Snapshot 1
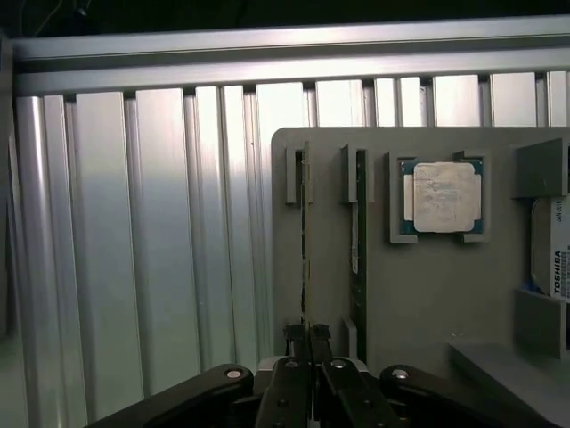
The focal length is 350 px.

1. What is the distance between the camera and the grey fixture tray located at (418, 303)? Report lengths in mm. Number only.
229
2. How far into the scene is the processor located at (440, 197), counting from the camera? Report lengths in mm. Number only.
214
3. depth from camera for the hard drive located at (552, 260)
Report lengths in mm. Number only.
205
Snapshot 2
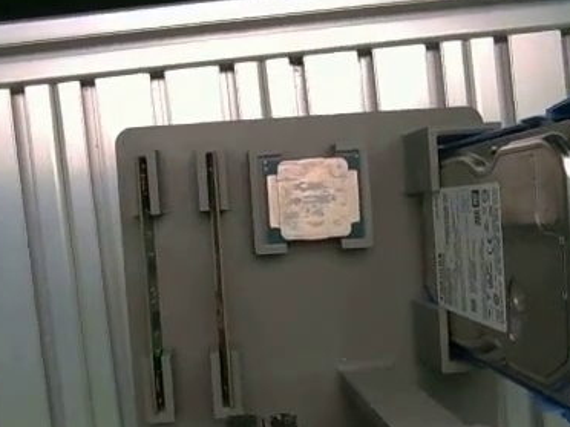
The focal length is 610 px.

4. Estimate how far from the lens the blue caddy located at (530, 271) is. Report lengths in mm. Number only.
232
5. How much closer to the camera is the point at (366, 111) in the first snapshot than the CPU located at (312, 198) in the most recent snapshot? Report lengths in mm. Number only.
92
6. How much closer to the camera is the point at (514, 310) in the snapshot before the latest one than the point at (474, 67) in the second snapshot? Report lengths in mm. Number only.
130
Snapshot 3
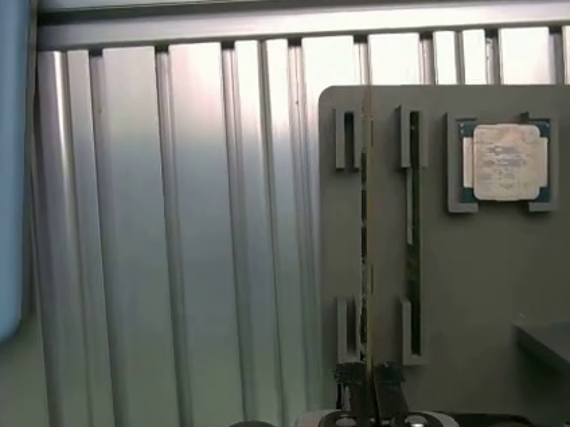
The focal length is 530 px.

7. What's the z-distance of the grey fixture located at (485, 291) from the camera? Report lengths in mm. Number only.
304
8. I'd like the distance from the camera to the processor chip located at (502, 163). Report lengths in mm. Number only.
287
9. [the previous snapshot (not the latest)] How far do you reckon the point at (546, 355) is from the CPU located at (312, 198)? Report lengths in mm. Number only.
142
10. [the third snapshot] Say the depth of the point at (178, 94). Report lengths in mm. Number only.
321
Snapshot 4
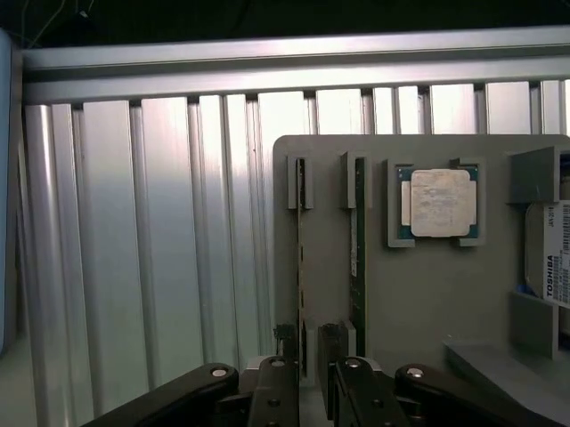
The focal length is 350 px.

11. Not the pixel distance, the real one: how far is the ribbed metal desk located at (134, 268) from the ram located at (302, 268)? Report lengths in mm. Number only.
114
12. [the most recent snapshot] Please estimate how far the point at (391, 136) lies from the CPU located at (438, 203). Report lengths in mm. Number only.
54
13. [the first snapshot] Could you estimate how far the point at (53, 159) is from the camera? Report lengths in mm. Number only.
230
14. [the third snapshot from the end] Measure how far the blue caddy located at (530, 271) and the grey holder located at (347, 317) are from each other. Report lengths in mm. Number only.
128
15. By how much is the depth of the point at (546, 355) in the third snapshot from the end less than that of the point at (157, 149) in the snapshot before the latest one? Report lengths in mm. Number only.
98
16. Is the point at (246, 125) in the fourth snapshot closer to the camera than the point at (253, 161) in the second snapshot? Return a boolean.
true
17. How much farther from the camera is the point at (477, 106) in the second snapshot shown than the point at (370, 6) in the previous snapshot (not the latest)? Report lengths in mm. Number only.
49
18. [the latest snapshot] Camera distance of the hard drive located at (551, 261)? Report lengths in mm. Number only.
207
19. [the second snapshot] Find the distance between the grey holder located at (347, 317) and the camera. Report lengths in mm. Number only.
341
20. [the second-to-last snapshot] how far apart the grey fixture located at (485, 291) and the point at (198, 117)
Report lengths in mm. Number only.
199
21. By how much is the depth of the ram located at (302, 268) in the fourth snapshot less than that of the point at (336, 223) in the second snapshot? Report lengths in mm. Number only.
101
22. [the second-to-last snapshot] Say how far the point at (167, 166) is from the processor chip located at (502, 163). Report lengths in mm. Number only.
195
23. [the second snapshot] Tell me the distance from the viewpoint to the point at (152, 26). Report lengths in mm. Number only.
337
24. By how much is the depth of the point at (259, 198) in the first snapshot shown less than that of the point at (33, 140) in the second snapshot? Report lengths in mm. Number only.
95
